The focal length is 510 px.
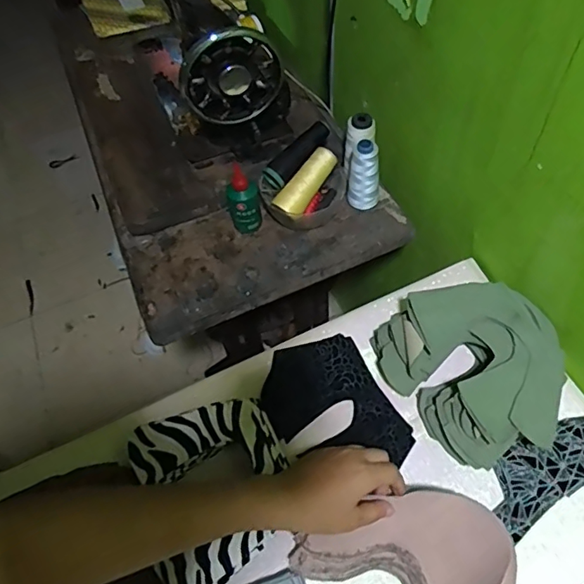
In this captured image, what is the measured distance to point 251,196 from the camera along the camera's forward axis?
0.687m

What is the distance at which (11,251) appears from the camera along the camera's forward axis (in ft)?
5.454

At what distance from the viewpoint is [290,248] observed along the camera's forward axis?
72.3cm

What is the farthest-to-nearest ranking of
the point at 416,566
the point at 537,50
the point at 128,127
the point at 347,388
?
the point at 128,127 > the point at 347,388 > the point at 416,566 > the point at 537,50

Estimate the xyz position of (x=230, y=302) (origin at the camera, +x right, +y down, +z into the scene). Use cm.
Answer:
(-7.8, 1.1, 68.8)

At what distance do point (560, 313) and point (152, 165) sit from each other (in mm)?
615

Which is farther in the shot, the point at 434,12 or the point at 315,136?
the point at 315,136

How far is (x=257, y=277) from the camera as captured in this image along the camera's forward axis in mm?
702

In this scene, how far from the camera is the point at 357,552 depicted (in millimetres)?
488

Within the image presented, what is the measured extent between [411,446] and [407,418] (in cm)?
3.0

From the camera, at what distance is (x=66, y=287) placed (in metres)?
1.579

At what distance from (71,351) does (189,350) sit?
0.333 meters

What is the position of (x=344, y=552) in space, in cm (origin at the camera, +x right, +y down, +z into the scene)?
(5.0, 23.3, 48.8)

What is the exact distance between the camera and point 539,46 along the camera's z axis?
421mm

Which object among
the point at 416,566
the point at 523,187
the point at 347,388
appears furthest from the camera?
the point at 347,388

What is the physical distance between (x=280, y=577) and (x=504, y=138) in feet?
1.611

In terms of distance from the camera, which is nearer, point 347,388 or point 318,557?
point 318,557

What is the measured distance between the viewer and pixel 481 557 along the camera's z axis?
1.514 ft

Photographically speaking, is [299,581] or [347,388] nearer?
[299,581]

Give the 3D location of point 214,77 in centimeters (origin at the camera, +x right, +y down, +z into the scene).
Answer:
(-10.1, -28.4, 66.1)

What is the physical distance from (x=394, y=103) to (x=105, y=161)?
1.504 ft

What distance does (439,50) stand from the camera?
57.8cm

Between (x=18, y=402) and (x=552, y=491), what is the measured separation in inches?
52.08
